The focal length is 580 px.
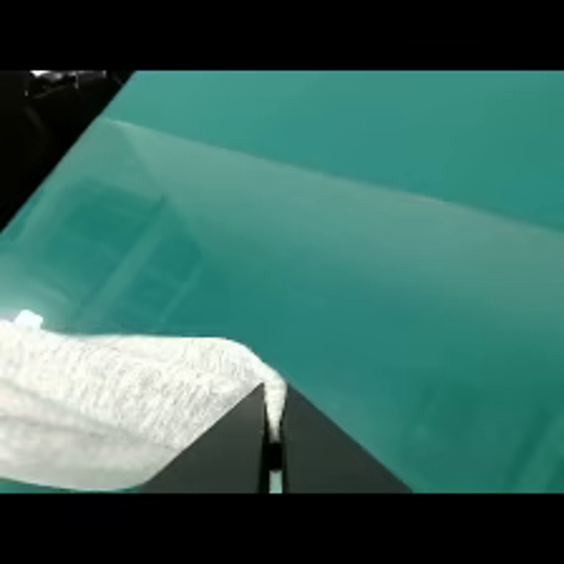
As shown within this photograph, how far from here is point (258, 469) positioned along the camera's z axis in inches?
4.54

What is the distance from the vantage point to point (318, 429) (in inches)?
5.26

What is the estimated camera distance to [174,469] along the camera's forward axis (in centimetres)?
11.2

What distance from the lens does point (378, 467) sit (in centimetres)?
11.4

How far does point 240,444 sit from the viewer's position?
124mm

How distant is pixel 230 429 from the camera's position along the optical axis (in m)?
0.133

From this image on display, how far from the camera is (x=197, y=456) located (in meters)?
0.117
